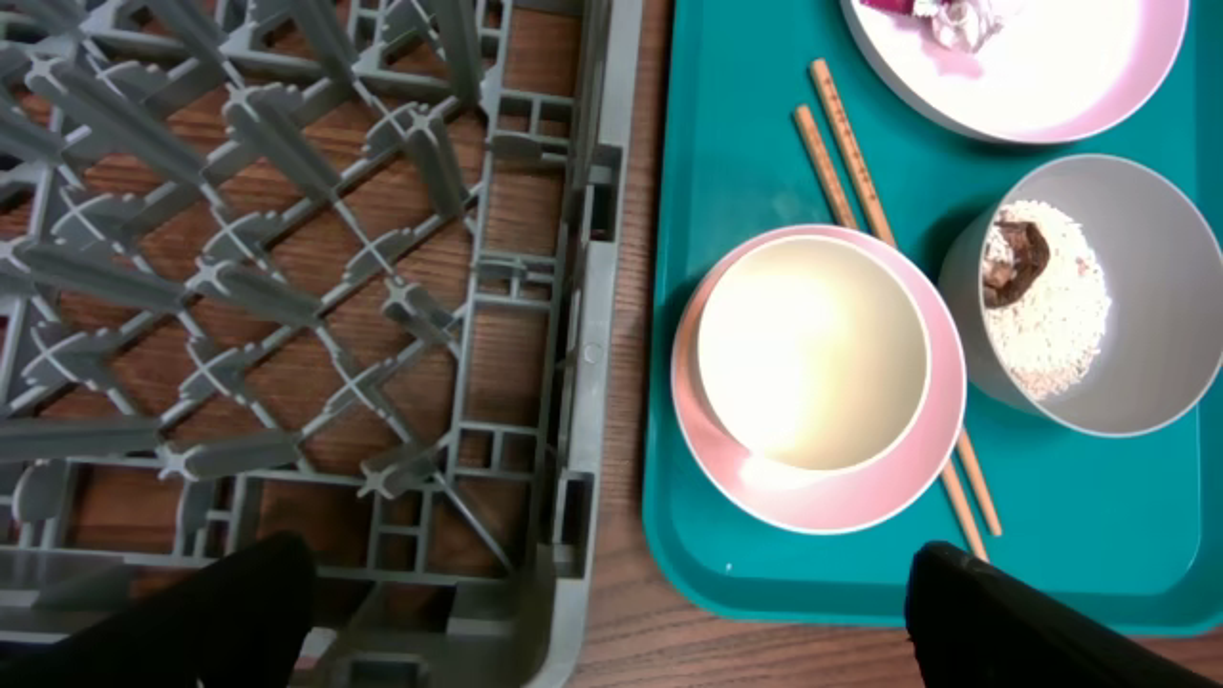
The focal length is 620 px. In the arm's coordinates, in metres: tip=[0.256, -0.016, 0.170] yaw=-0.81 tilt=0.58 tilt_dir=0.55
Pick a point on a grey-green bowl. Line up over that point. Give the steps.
Grey-green bowl: at (1149, 232)
Going straight down, the gripper lands at: (566, 489)
Gap right in the image ≈ 0.265 m
Gap up in the image ≈ 0.108 m
Image right, in the arm's axes = (cos(yaw), sin(yaw)) = (cos(-0.81), sin(-0.81)) = (0.689, -0.724)
Image up, in the arm's axes = (-sin(yaw), cos(yaw)) = (0.724, 0.689)
Move = gap right × image right + gap up × image up = 0.265 × (0.689, -0.724) + 0.108 × (0.724, 0.689) = (0.261, -0.117) m
New position = tip + move = (0.256, -0.016) + (0.261, -0.117) = (0.517, -0.133) m
Distance to move = √(0.261² + (-0.117)²) = 0.286 m
Lined up before the move (within 0.02 m)? 0.286 ≥ 0.02, so no
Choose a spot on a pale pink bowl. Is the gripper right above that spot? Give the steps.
Pale pink bowl: at (851, 499)
Going straight down, the gripper lands at: (566, 489)
Gap right in the image ≈ 0.113 m
Gap up in the image ≈ -0.009 m
Image right, in the arm's axes = (cos(yaw), sin(yaw)) = (cos(-0.81), sin(-0.81)) = (0.689, -0.724)
Image up, in the arm's axes = (-sin(yaw), cos(yaw)) = (0.724, 0.689)
Move = gap right × image right + gap up × image up = 0.113 × (0.689, -0.724) + (-0.009) × (0.724, 0.689) = (0.071, -0.088) m
New position = tip + move = (0.256, -0.016) + (0.071, -0.088) = (0.327, -0.104) m
Distance to move = √(0.071² + (-0.088)²) = 0.113 m
Lined up (within 0.02 m)? 0.113 ≥ 0.02, so no
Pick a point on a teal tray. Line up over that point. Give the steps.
Teal tray: at (1111, 503)
Going straight down, the gripper lands at: (566, 489)
Gap right in the image ≈ 0.273 m
Gap up in the image ≈ -0.017 m
Image right, in the arm's axes = (cos(yaw), sin(yaw)) = (cos(-0.81), sin(-0.81)) = (0.689, -0.724)
Image up, in the arm's axes = (-sin(yaw), cos(yaw)) = (0.724, 0.689)
Move = gap right × image right + gap up × image up = 0.273 × (0.689, -0.724) + (-0.017) × (0.724, 0.689) = (0.176, -0.209) m
New position = tip + move = (0.256, -0.016) + (0.176, -0.209) = (0.432, -0.225) m
Distance to move = √(0.176² + (-0.209)²) = 0.273 m
Lined up before the move (within 0.02 m)? 0.273 ≥ 0.02, so no
